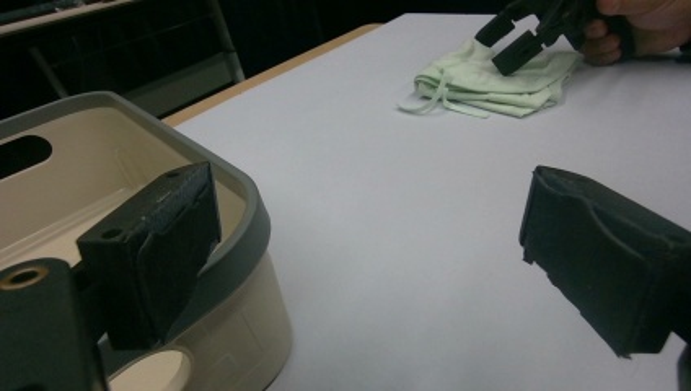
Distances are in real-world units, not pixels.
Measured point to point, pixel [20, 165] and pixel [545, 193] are 371 millimetres apart.
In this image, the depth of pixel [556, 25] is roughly 312 millimetres.
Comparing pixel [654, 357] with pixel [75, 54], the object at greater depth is pixel [75, 54].
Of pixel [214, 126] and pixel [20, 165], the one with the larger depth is pixel [214, 126].
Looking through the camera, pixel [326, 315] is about 189 millimetres away.
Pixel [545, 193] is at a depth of 85 millimetres.
